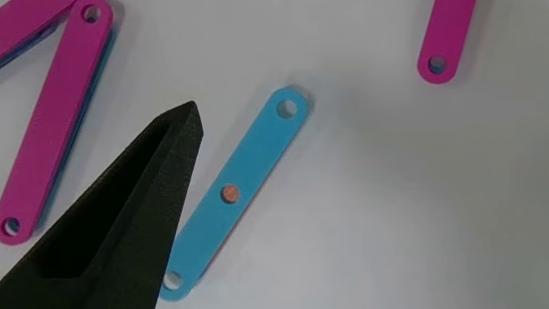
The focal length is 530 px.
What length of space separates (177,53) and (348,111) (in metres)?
0.093

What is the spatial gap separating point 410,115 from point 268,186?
81mm

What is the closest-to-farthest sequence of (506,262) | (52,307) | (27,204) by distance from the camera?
(52,307) < (506,262) < (27,204)

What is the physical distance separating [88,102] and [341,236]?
0.483 feet

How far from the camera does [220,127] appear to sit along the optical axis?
28.0 cm

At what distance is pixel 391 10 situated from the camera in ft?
0.870

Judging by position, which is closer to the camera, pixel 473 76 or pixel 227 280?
pixel 473 76

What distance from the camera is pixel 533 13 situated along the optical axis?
0.255 meters

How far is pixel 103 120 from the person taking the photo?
0.949ft

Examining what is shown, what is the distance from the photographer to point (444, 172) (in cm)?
26.1

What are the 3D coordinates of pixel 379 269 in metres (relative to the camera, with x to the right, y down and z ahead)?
(0.054, 0.059, 0.266)

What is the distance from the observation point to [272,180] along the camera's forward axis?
27.5 centimetres

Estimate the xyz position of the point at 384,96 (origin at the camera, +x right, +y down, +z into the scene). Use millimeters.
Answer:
(57, -30, 266)

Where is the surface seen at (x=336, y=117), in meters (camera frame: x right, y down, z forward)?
(0.032, -0.019, 0.270)

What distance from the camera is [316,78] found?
0.890ft

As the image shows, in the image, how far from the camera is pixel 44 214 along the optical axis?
0.294m

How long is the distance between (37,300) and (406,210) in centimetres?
20.9

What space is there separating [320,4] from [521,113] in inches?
4.64

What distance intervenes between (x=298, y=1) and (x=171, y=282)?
155 mm

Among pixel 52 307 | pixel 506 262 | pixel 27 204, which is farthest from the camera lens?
pixel 27 204

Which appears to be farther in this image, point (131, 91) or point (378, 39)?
point (131, 91)

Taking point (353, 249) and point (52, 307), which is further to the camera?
point (353, 249)

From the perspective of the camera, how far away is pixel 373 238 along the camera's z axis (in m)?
0.267
